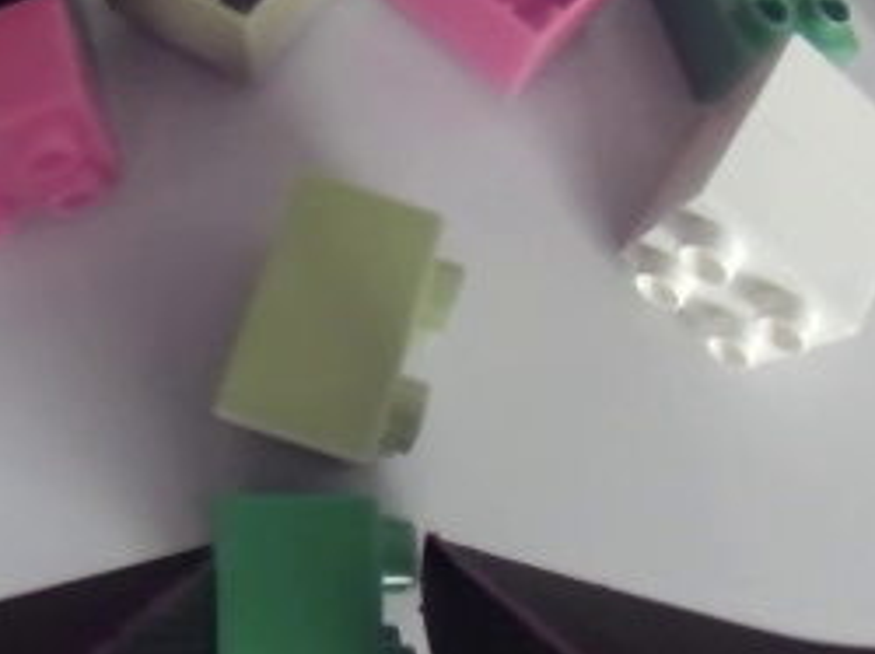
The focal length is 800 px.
<question>If a robot asked for the item further right, in the camera's view, chose wrongly, which did it take, the white brick at (x=771, y=194) or the dark green brick at (x=302, y=638)?
Options: the dark green brick | the white brick</question>
<answer>the dark green brick</answer>
<question>Suppose wrapping paper unrolled sideways across the frame reached the white brick at (x=771, y=194) first and the olive-green brick at (x=337, y=323) second. Which edge, left or right, did it start at?
Options: right | left</question>
<answer>right</answer>
<question>If the dark green brick at (x=302, y=638) swapped spots with whatever lies at the centre of the frame, would the dark green brick at (x=302, y=638) head right or left?
Options: right | left</question>
<answer>right</answer>
<question>If objects were handed over in order from the top of the image to the bottom, which of the white brick at (x=771, y=194) or the dark green brick at (x=302, y=638) would be handed over first?
Options: the white brick | the dark green brick</question>
<answer>the white brick</answer>
